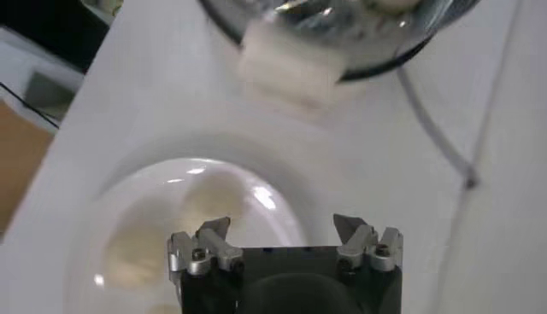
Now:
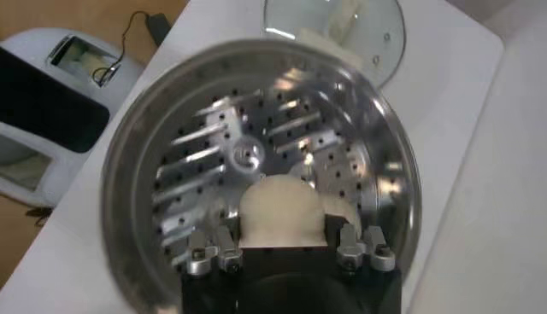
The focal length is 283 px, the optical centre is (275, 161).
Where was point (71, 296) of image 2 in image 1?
[128, 131]
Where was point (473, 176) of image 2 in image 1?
out of view
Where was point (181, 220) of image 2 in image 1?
out of view
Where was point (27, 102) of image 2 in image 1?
[55, 20]
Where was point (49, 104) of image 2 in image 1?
[75, 26]
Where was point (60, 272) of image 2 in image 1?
[114, 108]
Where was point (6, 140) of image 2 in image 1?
[40, 78]
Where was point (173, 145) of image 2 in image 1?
out of view
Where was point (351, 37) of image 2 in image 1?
out of view
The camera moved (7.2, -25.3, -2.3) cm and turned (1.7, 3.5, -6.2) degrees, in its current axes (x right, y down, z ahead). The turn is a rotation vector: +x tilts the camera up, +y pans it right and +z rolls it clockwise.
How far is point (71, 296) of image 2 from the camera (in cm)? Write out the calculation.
Match in image 1: (128, 131)
Lens distortion: small
Corrected for the turn = (128, 131) rotated by (-1.7, -3.5, 6.2) degrees = (110, 121)
Disparity in y = 121 - 296 = -175 px
Pixels from centre = 121 - 161 = -40 px
Depth = (focal length · move down - pixels from centre · move ahead) / disparity = (283 · (-25.3) - (-40) · (-2.3)) / (-175) = (-7159.9 - 92) / (-175) = -7251.9 / (-175) = 41.4 cm
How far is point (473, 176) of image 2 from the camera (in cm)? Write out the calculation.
Match in image 1: out of view, so can't triangulate
Depth ≈ 54.1 cm
